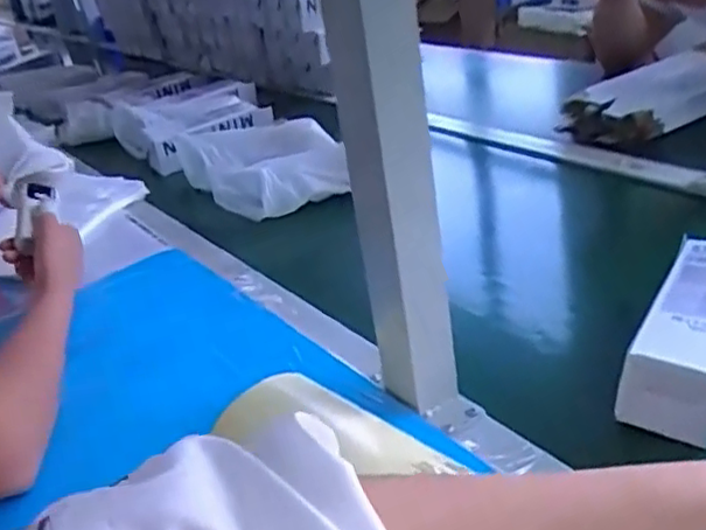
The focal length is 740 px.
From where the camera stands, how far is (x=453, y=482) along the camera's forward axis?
329mm

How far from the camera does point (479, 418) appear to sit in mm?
540

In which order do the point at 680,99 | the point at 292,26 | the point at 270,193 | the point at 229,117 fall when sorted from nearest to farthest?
1. the point at 270,193
2. the point at 680,99
3. the point at 229,117
4. the point at 292,26

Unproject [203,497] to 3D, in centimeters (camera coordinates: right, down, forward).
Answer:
(-5.6, 8.7, 27.3)

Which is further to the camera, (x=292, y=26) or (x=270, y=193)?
(x=292, y=26)

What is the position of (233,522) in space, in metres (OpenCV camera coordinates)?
(-0.043, 0.094, 0.267)

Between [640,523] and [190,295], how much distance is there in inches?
21.35

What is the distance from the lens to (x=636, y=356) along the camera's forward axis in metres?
0.484

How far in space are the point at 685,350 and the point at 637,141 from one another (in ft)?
1.719

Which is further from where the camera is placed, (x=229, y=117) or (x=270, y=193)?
(x=229, y=117)

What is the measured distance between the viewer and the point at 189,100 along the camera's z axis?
1.283m

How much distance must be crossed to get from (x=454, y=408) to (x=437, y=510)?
22.6 centimetres

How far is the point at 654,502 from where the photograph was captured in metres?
0.325

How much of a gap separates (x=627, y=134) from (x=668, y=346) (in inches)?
20.55

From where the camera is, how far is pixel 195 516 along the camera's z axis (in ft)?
0.871

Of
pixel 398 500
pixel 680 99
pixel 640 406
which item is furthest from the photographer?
pixel 680 99

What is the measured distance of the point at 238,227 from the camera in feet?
3.075

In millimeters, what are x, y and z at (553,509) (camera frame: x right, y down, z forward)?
(89, 109, 329)

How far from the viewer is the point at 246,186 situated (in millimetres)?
928

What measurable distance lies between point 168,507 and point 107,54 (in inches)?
91.70

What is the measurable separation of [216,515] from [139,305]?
54.4 cm

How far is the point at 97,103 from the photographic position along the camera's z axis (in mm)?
1373

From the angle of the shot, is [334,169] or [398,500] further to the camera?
[334,169]
